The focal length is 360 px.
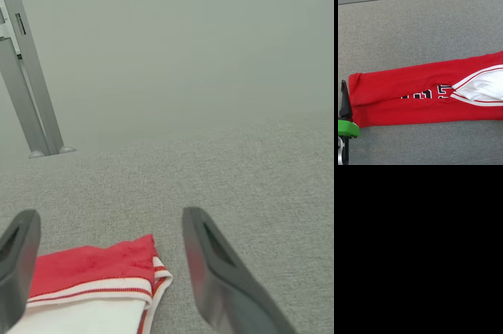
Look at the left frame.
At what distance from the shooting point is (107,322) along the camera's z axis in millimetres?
190

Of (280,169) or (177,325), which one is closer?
(177,325)

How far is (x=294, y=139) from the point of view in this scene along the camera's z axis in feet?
1.267

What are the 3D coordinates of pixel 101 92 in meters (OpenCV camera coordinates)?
(-0.124, -0.143, 0.685)

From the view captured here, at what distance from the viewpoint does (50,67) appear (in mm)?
653

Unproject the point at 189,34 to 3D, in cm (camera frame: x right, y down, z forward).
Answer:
(3.6, -22.5, 64.8)

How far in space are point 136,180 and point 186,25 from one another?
391 millimetres

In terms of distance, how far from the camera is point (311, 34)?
67.0 centimetres

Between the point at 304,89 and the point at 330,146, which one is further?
the point at 304,89

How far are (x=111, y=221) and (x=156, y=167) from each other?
0.311 ft

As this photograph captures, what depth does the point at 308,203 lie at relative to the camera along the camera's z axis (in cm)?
29.0

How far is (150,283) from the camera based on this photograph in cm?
21.2

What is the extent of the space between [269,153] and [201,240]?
0.932 feet

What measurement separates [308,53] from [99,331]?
2.090ft

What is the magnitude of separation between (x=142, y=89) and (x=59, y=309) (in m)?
0.541

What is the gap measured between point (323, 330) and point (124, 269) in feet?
0.364

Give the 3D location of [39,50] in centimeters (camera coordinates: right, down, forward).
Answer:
(-22.9, -21.1, 63.6)

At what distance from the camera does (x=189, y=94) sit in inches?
27.68

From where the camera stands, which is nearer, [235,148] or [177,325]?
[177,325]

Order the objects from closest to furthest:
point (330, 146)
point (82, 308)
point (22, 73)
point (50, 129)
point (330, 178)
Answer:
point (82, 308) → point (330, 178) → point (330, 146) → point (22, 73) → point (50, 129)

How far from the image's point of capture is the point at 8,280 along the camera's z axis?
0.075m

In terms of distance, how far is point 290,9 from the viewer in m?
0.645

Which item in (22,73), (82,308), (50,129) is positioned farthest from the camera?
(50,129)
